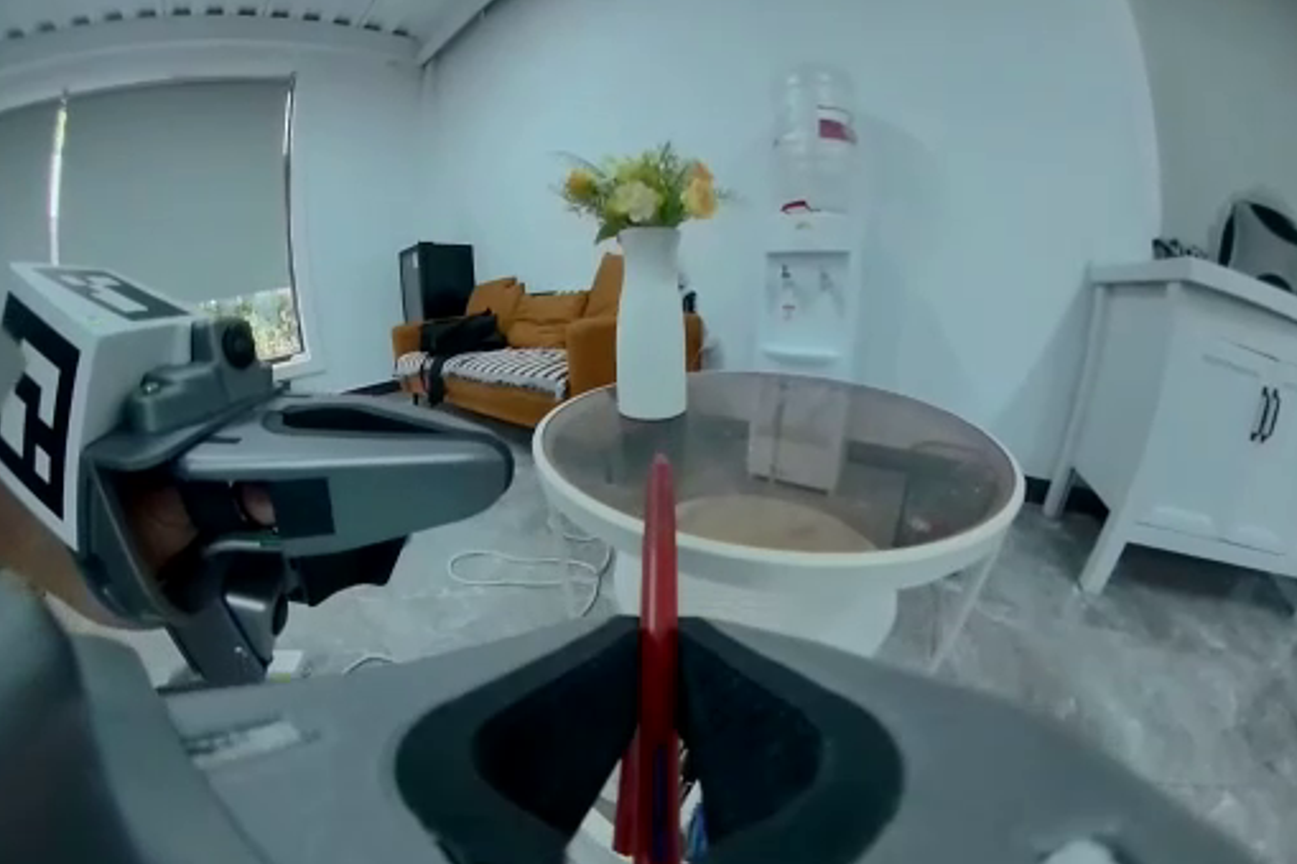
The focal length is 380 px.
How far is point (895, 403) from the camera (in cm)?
57.5
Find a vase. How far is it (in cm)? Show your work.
Pixel: (648, 307)
Endpoints: (617, 323), (681, 323)
Apparent span = 681 - 617 = 64 px
True span ~ 8.0 cm
Distance from the camera = focal length * true span / apparent span = 380 * 8.0 / 64 = 47.5 cm
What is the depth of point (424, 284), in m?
2.235
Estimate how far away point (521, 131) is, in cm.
191.6
